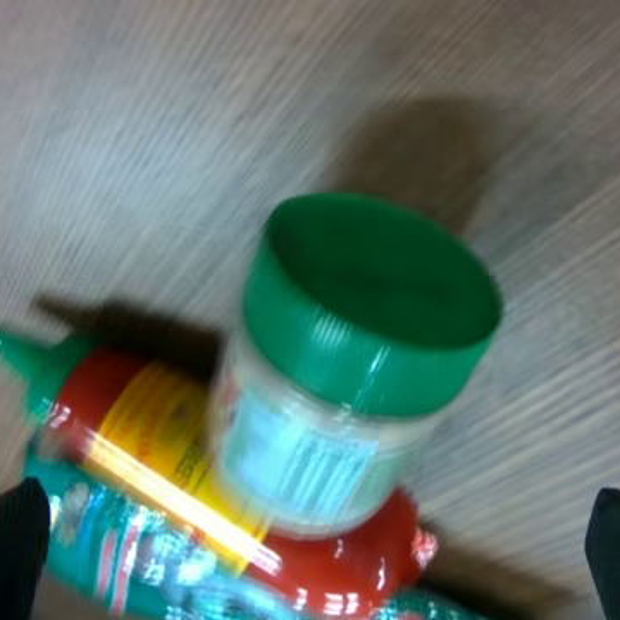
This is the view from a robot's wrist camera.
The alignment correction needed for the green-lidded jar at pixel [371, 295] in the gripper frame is 1.2 cm to the right and 2.0 cm up.
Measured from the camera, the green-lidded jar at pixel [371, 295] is 12.8 cm away.
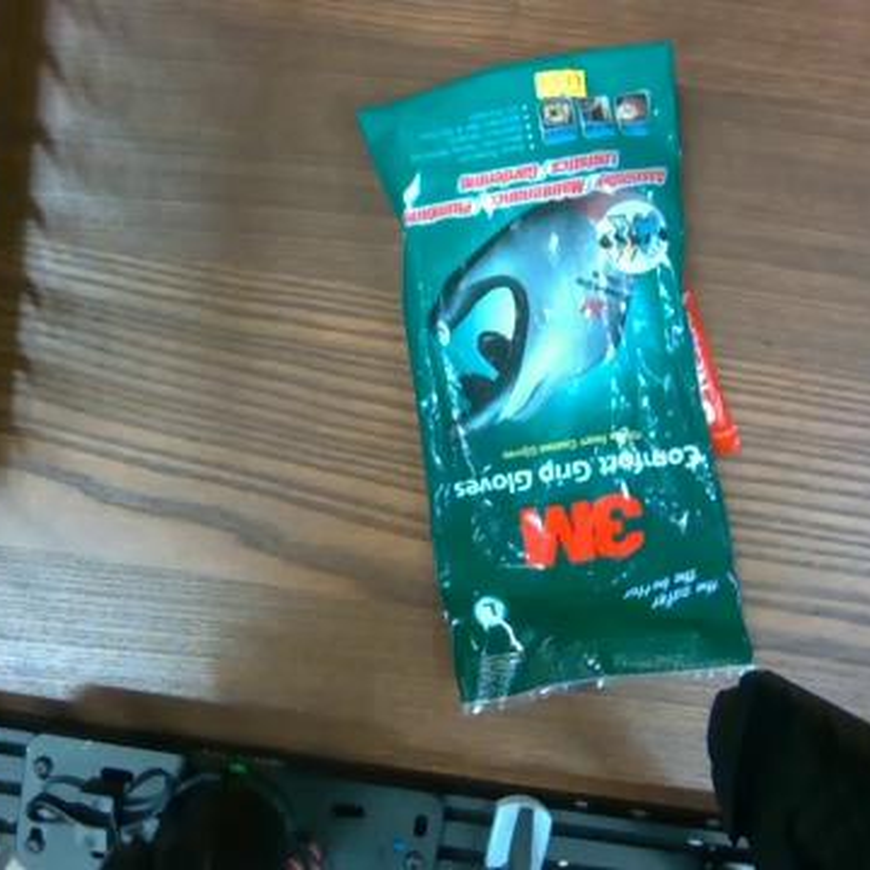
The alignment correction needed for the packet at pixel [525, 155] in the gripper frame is 7.3 cm to the right and 3.2 cm up.
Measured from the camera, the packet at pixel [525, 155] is 34.0 cm away.
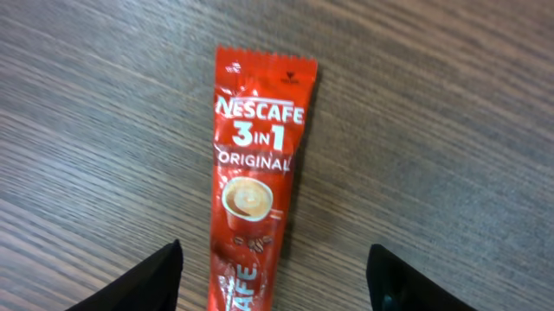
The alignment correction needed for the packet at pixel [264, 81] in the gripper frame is 0.3 cm to the left and 5.4 cm up.
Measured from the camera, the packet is 9.6 cm away.
